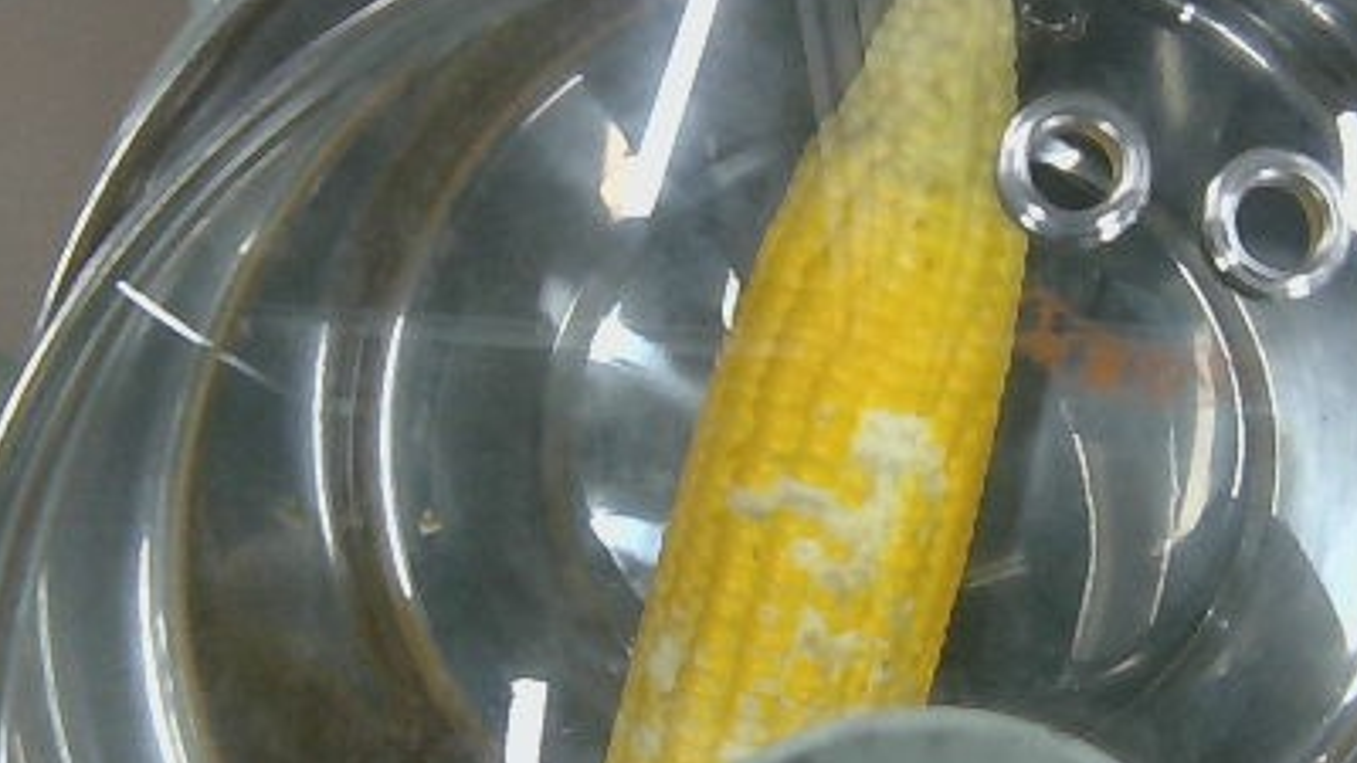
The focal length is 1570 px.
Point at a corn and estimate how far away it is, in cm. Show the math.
Location: (819, 537)
Edges: (699, 428), (974, 504)
Apparent size = sqrt((974 - 699)^2 + (504 - 428)^2) = 285 px
Real size: about 4.4 cm
Depth = focal length * real size / apparent size = 1570 * 4.4 / 285 = 24.2 cm
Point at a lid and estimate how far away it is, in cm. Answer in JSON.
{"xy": [1226, 371], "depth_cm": 27.3}
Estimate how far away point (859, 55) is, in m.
0.23
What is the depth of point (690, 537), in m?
0.24
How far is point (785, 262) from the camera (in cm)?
23.1
